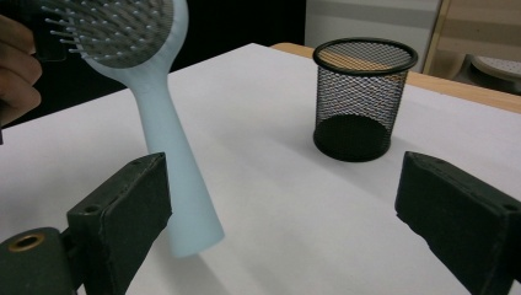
- What's the depth to the pale blue plastic hairbrush? Answer in inches. Round it. Tell me briefly.
- Estimated at 6 in.
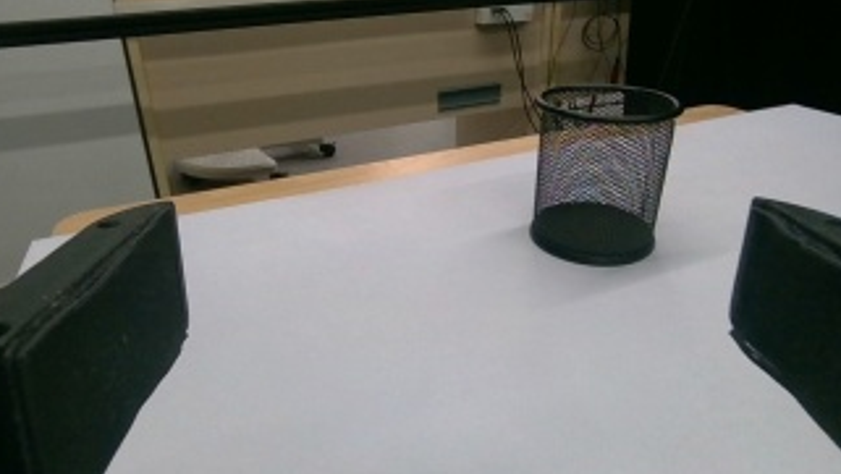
- What's the depth to the cup near (606, 124)? Answer in inches. Round it. Tell me briefly.
- Estimated at 13 in.
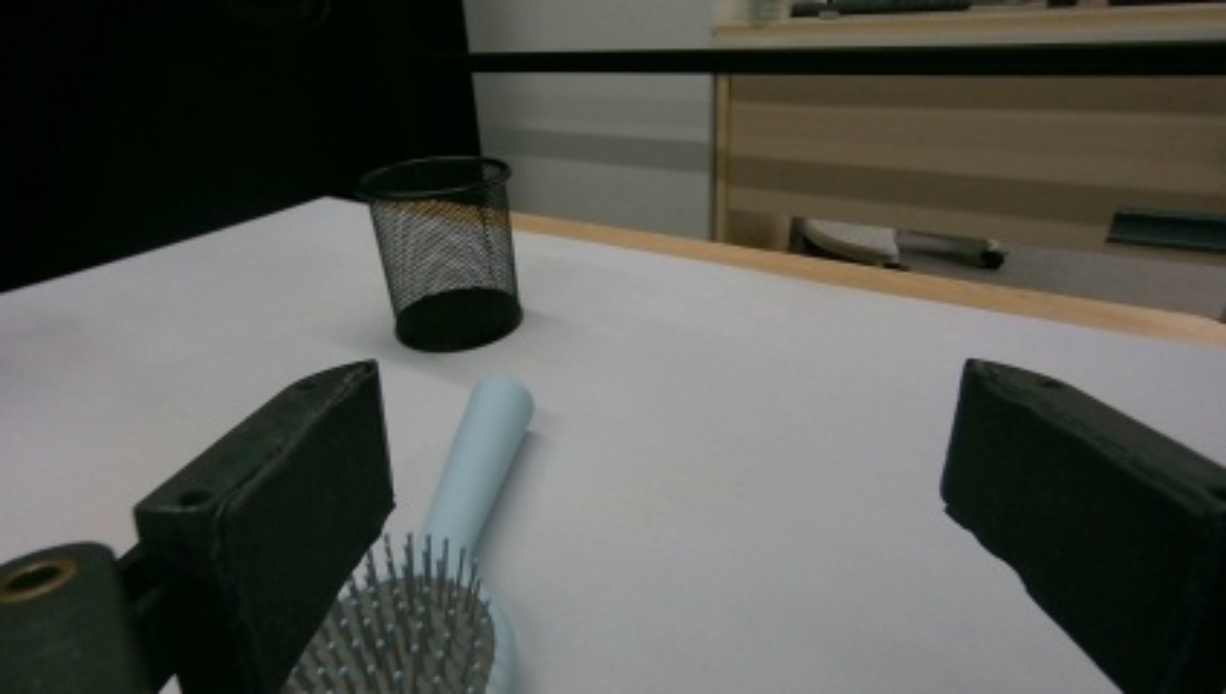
- What's the depth to the cup near (440, 212)? Answer in inches. Round it. Tell me briefly.
- Estimated at 13 in.
